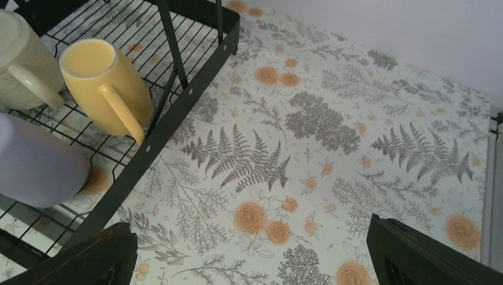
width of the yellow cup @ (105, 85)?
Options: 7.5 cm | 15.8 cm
7.5 cm
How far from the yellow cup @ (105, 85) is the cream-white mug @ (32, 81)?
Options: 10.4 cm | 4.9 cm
10.4 cm
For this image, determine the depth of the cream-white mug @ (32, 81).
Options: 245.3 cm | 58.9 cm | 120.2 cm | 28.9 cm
28.9 cm
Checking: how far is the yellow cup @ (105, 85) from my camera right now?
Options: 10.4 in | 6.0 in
10.4 in
